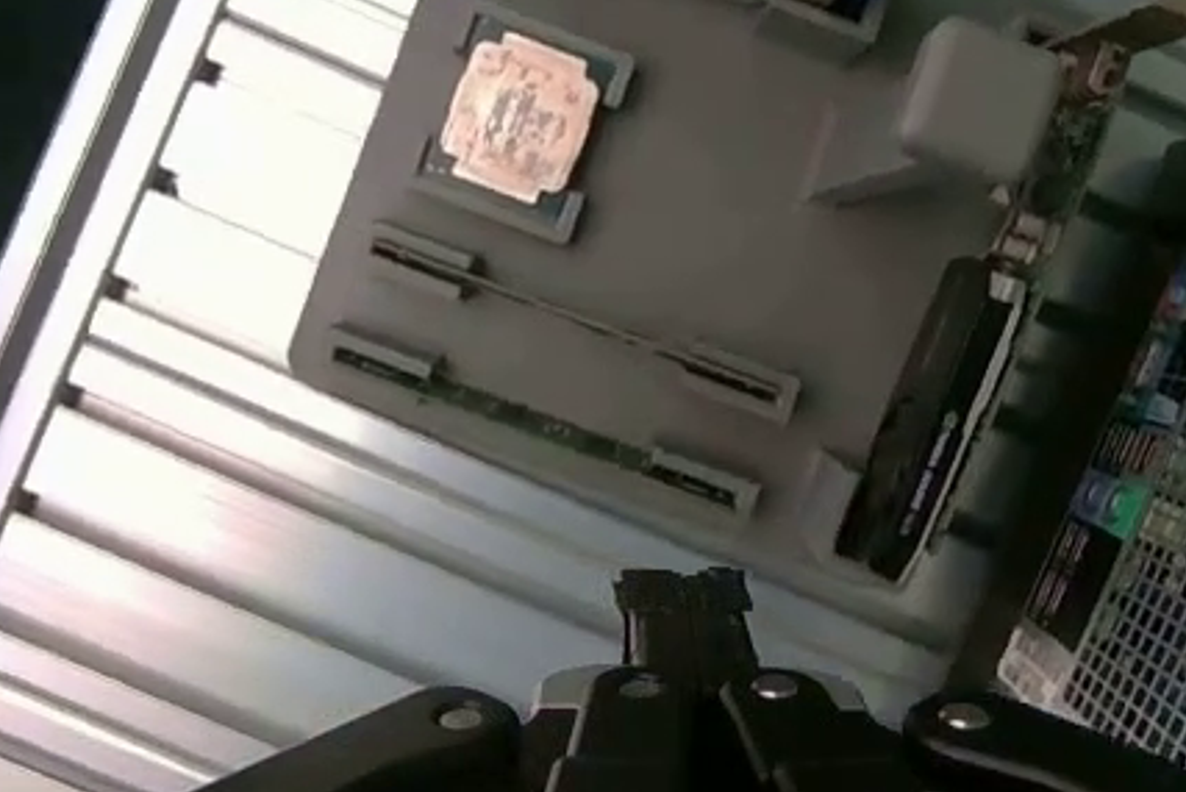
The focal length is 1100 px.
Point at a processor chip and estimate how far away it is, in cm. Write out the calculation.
Pixel: (523, 98)
Edges: (491, 191), (547, 46)
Apparent size = √((547 − 491)² + (191 − 46)²) = 155 px
Real size ≈ 5.0 cm
Depth = focal length × real size ÷ apparent size = 1100 × 5.0 ÷ 155 = 35.5 cm
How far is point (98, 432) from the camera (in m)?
0.37
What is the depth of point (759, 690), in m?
0.11
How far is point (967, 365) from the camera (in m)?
0.29
